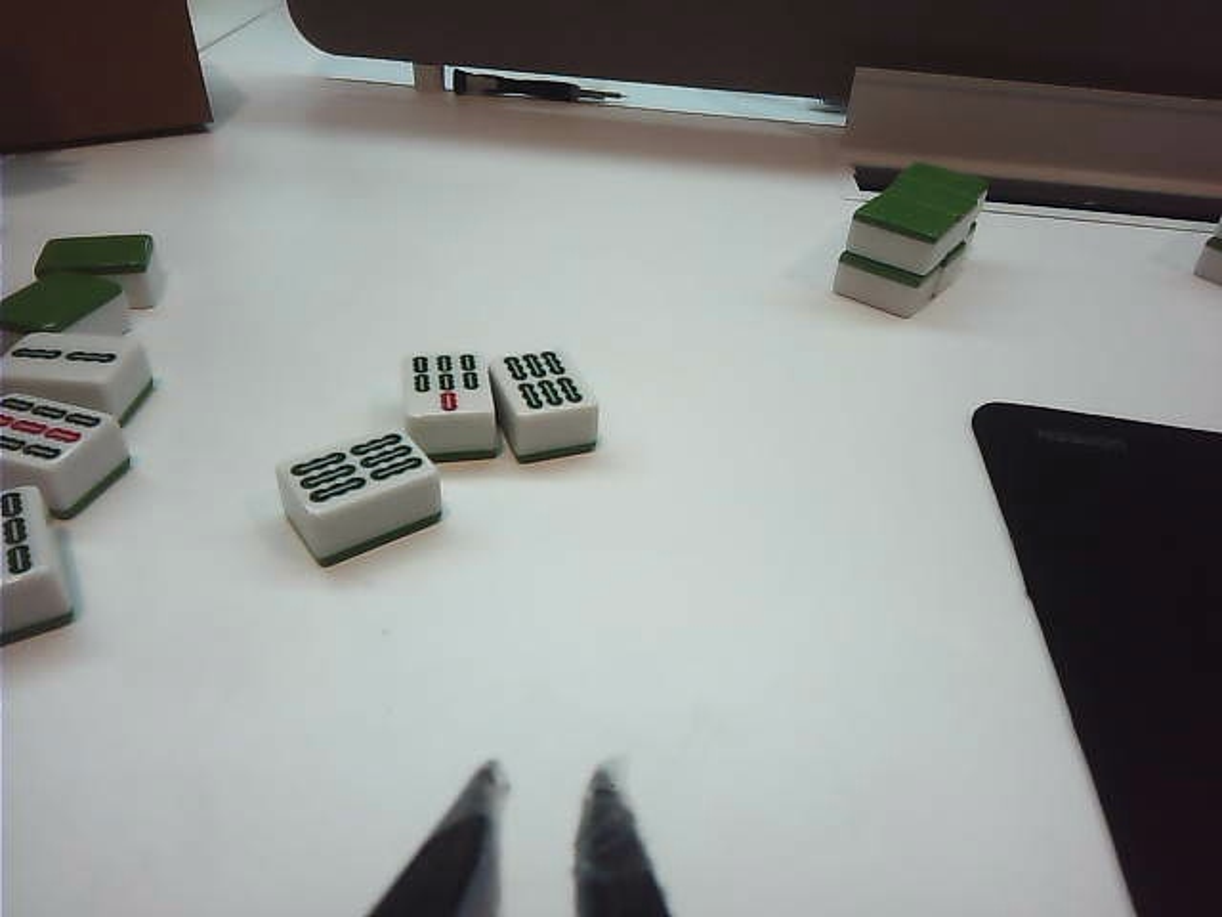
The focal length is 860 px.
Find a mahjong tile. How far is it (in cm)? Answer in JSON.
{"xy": [354, 495], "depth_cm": 27.2}
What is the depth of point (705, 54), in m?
0.649
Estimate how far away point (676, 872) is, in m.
0.207
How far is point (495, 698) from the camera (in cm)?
24.2
